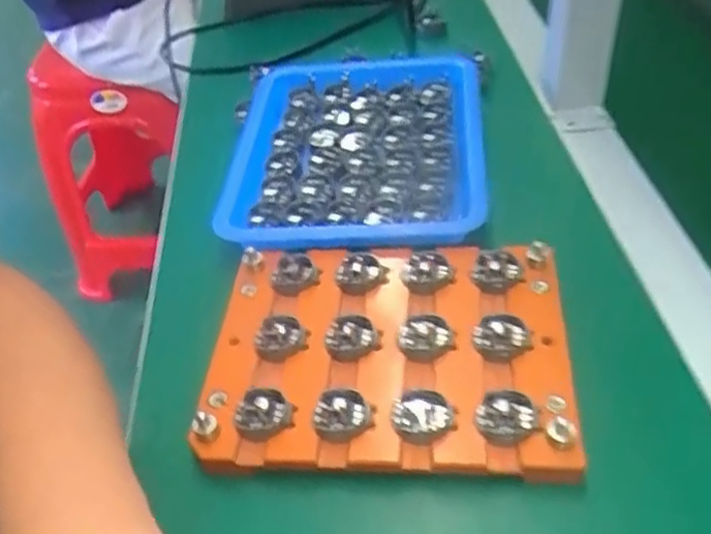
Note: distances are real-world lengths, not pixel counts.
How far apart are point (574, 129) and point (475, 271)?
0.628 feet

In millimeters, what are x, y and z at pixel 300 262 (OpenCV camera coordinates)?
(-34, -3, 439)

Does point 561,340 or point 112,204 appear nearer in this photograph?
point 561,340

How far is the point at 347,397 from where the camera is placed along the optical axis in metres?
0.356

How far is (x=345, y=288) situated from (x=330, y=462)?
0.375 ft

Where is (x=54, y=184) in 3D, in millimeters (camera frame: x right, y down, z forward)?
(-589, -161, 1399)

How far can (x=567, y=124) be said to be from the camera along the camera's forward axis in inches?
21.44

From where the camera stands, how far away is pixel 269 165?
52.6 centimetres

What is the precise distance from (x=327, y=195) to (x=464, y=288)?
5.18 inches

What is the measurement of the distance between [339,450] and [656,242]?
268 millimetres

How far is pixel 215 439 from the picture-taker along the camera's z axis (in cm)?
35.3

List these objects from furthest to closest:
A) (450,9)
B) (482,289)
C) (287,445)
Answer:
(450,9), (482,289), (287,445)

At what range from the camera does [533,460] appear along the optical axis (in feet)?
1.076

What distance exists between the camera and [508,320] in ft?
1.251

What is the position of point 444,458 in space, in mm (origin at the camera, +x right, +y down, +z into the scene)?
(42, 89, 333)

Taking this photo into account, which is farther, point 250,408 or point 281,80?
point 281,80

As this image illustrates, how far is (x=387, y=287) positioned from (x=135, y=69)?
2.846 ft

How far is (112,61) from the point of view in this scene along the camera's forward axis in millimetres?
1155

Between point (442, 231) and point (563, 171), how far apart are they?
128mm

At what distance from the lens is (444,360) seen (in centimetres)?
37.1

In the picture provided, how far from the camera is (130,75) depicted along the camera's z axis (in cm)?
114.6

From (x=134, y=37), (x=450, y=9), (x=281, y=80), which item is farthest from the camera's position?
(x=134, y=37)

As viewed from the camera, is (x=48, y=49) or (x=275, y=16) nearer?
(x=275, y=16)
